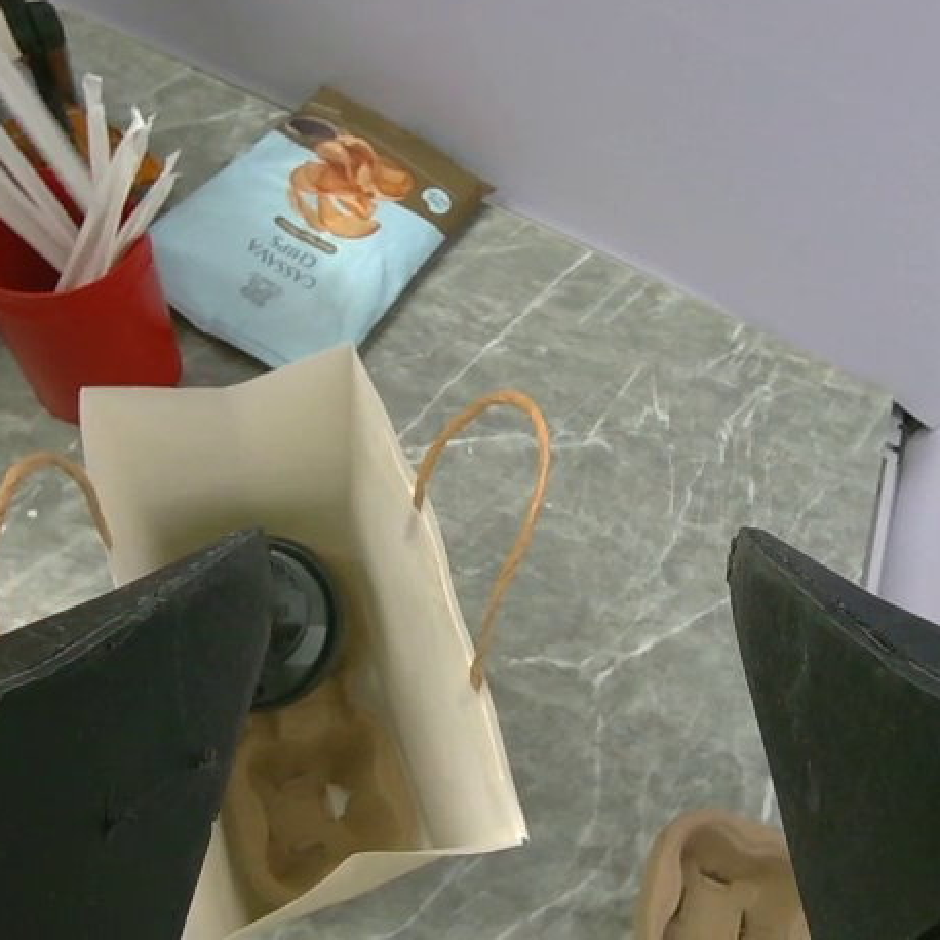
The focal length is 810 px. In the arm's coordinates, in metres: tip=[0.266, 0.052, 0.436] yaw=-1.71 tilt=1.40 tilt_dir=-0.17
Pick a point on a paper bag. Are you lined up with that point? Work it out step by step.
Paper bag: at (290, 452)
Spot straight below the gripper: (393, 793)
Error right in the picture ≈ -0.069 m
Error up in the picture ≈ 0.131 m
Picture right, in the arm's axes = (cos(yaw), sin(yaw)) = (cos(-1.71), sin(-1.71)) = (-0.139, -0.990)
Picture up, in the arm's axes = (-sin(yaw), cos(yaw)) = (0.990, -0.139)
Move = error right × picture right + error up × picture up = -0.069 × (-0.139, -0.990) + 0.131 × (0.990, -0.139) = (0.139, 0.050) m
Target = tip + move = (0.266, 0.052) + (0.139, 0.050) = (0.405, 0.102) m
Distance to move = √(0.139² + 0.050²) = 0.148 m
Lined up (within 0.02 m)? 0.148 ≥ 0.02, so no
